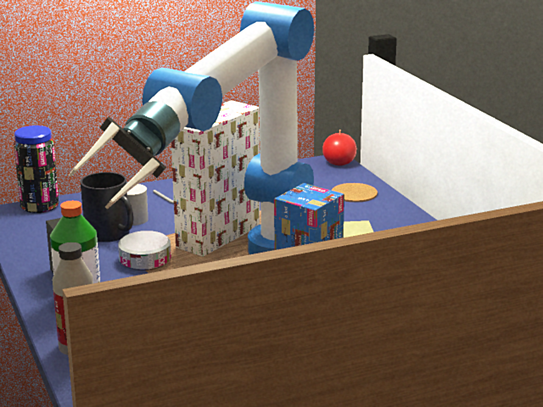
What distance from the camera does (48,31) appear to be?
208.7 centimetres

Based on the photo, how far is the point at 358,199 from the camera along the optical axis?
1.998 metres

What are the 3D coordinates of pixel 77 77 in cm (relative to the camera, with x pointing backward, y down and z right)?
(-214.3, -24.9, -38.4)

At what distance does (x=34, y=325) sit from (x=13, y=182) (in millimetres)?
652

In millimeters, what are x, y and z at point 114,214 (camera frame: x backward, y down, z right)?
(-1828, 19, -264)

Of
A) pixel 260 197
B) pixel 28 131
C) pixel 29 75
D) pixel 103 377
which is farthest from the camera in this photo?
pixel 29 75

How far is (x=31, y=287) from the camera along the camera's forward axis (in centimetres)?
168.9

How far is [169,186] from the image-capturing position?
2.073 meters

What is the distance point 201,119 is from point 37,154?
1.608 feet

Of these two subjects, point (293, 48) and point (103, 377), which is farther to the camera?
point (293, 48)

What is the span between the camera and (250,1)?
222.6 centimetres

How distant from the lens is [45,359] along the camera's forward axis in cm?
149.4

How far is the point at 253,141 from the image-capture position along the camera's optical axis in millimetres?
1823

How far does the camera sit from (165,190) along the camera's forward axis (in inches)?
80.84

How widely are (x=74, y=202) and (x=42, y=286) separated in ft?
0.571

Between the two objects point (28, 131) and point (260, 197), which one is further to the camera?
point (28, 131)

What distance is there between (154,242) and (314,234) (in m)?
0.394
